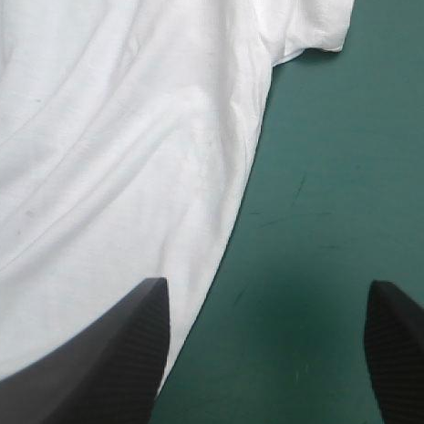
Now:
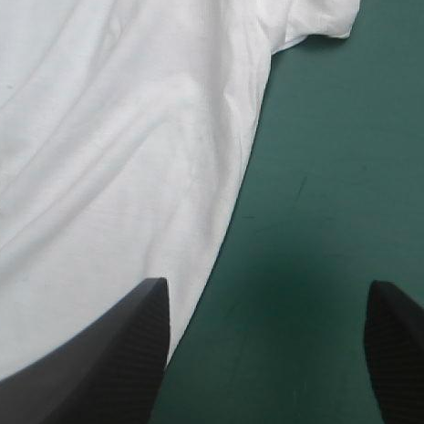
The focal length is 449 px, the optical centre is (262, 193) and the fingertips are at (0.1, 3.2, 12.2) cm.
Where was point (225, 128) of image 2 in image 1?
[232, 133]
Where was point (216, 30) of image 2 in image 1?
[223, 46]
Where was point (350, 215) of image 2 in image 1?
[348, 211]
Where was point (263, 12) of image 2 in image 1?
[264, 29]
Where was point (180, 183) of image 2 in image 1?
[192, 183]
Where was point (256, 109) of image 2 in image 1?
[259, 116]
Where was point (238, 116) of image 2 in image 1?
[243, 121]
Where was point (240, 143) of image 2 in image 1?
[245, 146]
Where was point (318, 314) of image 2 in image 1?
[319, 304]
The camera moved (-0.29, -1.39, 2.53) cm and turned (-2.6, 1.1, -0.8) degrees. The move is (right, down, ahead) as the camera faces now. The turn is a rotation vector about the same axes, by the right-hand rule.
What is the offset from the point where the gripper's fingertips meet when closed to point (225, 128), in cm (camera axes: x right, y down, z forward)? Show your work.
In image 1: (232, 133)
Lens distortion: small
Corrected for the turn = (232, 133) rotated by (2.6, -1.1, 0.8) degrees = (224, 112)
Shift in y = 112 - 128 = -16 px
Pixels from centre = 112 - 193 = -81 px
Depth = (focal length * move down - pixels from centre * move ahead) / shift = (449 * (-1.39) - (-81) * 2.53) / (-16) = (-624.11 - (-204.93)) / (-16) = -419.18 / (-16) = 26.2 cm
Right of the camera = (x - centre x) * depth / focal length = (225 - 262) * 26.2 / 449 = -2.2 cm
Down from the camera = (y - centre y) * depth / focal length = (128 - 193) * 26.2 / 449 = -3.8 cm
Offset = (right, down, depth) - fingertips = (-2.2, -3.8, 26.2) - (0.1, 3.2, 12.2) = (-2.3, -7.0, 14.0) cm
Is that point where the fingertips would close? no
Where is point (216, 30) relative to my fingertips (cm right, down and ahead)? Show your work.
In image 1: (223, 46)
Lens distortion: small
Corrected for the turn = (223, 46) rotated by (2.6, -1.1, 0.8) degrees = (216, 22)
Shift in y = 22 - 30 = -8 px, too small to triangulate
Estimated depth ~ 26.4 cm
Right of the camera = (x - centre x) * depth / focal length = (216 - 262) * 26.4 / 449 = -2.7 cm
Down from the camera = (y - centre y) * depth / focal length = (30 - 193) * 26.4 / 449 = -9.6 cm
Offset = (right, down, depth) - fingertips = (-2.7, -9.6, 26.4) - (0.1, 3.2, 12.2) = (-2.8, -12.8, 14.2) cm
Is that point where the fingertips would close? no
